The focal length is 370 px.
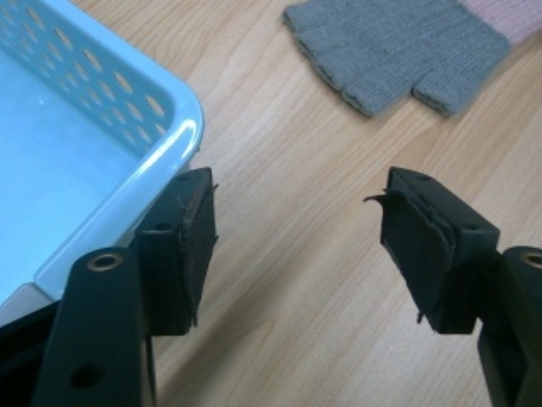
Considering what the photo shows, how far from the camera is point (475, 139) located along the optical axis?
206mm

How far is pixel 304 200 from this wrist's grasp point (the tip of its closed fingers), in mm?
81

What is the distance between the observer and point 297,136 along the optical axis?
202mm

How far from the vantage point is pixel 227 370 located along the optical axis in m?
0.158

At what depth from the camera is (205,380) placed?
156mm

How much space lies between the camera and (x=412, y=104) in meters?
0.213

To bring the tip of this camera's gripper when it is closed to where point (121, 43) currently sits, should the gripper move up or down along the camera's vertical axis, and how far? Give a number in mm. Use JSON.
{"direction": "up", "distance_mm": 45}

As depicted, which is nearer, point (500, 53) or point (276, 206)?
point (276, 206)

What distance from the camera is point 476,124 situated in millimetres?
210

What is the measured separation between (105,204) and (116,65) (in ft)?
0.165

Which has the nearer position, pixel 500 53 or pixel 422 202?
pixel 422 202

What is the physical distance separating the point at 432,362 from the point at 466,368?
0.051ft

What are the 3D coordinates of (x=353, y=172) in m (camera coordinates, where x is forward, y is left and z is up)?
(0.195, -0.044, 0.017)

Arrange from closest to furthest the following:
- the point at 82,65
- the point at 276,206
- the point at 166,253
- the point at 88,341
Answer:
the point at 88,341 < the point at 166,253 < the point at 82,65 < the point at 276,206

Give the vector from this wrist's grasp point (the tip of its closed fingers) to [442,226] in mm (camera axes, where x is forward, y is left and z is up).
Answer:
(-27, -32, -10)

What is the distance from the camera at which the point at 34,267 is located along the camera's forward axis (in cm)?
16.9

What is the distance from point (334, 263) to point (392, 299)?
0.031 metres

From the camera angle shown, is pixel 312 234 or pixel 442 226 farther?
pixel 312 234

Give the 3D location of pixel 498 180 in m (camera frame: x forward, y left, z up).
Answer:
(0.198, -0.125, 0.012)

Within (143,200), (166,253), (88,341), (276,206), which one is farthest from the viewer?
(276,206)

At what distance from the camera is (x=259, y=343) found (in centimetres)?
16.3

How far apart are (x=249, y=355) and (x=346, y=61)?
16.7 cm

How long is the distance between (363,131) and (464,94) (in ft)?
0.210

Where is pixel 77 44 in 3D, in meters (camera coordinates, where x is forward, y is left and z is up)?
(0.127, 0.067, 0.054)

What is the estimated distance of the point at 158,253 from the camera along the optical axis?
0.076 metres

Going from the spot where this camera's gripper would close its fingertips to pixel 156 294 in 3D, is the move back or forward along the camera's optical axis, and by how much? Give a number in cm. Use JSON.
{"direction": "back", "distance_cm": 2.8}

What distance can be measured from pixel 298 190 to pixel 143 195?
10.5cm
